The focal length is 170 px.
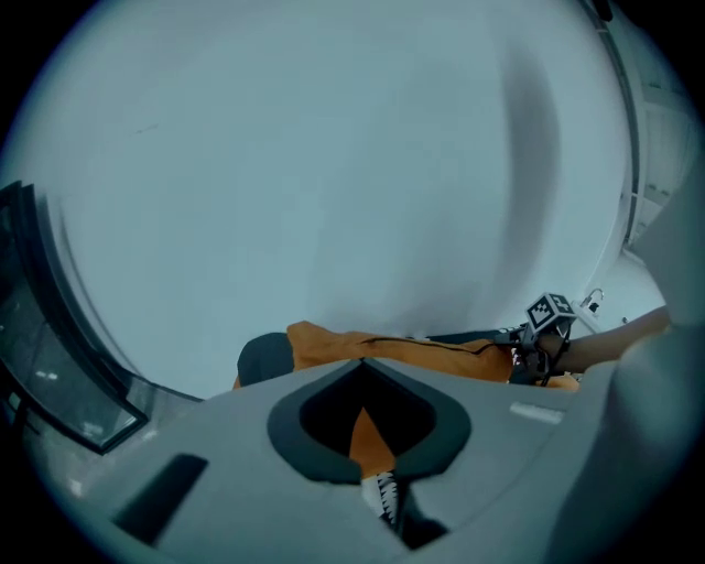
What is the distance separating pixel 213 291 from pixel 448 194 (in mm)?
450

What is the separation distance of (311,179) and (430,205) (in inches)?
7.31

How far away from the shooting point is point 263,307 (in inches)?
11.47

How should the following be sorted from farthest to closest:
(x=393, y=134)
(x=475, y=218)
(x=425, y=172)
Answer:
1. (x=475, y=218)
2. (x=425, y=172)
3. (x=393, y=134)

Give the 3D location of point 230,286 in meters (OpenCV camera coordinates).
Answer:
(-0.223, 0.012, 0.257)

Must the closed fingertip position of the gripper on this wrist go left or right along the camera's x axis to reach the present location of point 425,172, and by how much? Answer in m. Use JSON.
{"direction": "right", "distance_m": 0.098}

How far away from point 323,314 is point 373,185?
246 mm

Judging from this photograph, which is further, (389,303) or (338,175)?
(389,303)

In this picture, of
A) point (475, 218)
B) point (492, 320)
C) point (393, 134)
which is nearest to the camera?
point (393, 134)

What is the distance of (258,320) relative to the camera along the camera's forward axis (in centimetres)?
30.3

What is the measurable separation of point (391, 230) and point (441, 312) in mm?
255

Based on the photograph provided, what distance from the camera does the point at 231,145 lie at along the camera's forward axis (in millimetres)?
152

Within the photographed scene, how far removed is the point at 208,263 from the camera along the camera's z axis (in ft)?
0.748

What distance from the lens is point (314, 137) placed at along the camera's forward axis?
6.70 inches

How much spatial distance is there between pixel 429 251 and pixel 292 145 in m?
0.273

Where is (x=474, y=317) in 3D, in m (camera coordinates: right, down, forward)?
(0.354, 0.112, 0.430)

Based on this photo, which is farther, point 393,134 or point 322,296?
point 322,296

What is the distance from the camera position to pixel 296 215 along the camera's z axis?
0.724 ft

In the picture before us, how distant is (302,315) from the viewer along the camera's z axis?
1.034 feet

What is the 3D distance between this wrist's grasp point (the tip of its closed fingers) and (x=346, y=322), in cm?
23.7

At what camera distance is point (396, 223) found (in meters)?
0.251

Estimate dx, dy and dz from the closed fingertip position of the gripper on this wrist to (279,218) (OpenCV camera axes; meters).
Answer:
(-0.117, -0.142, 0.108)

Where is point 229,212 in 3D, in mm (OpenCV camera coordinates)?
(-182, -99, 197)

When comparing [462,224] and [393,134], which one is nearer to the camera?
[393,134]

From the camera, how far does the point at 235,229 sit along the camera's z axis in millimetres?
212

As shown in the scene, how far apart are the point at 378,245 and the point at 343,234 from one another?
6.0cm

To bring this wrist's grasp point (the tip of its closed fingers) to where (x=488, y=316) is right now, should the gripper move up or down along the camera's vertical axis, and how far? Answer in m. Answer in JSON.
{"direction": "down", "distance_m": 0.064}
